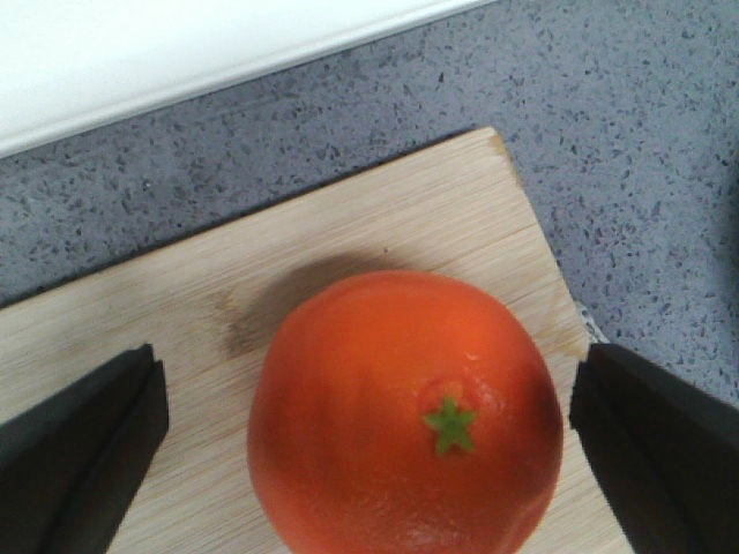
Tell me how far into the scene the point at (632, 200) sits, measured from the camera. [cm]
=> 20.2 centimetres
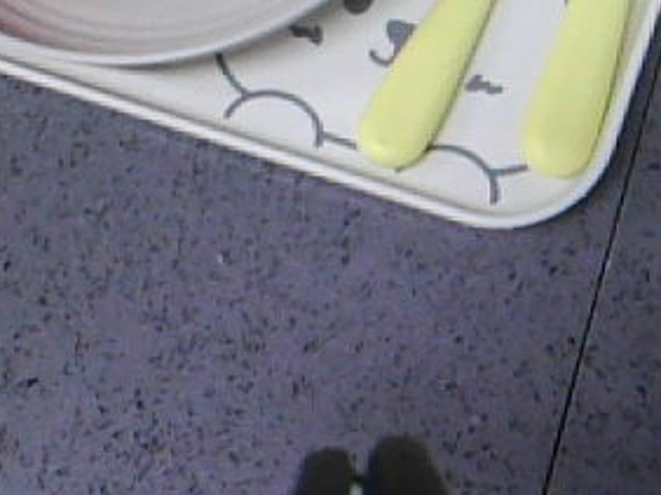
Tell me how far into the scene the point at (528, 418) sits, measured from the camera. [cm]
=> 32.6 centimetres
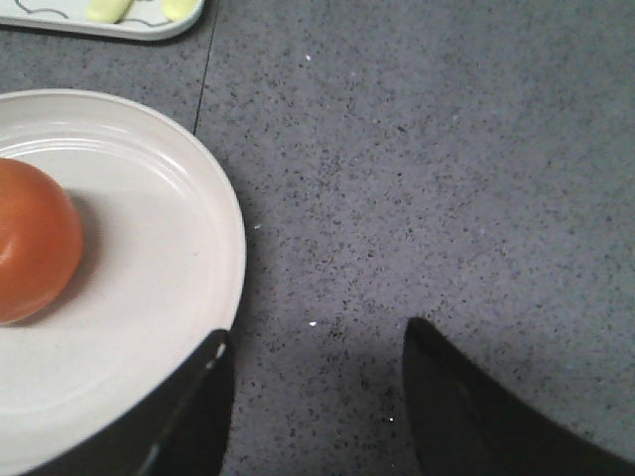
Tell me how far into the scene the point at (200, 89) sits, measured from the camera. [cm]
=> 30.2 centimetres
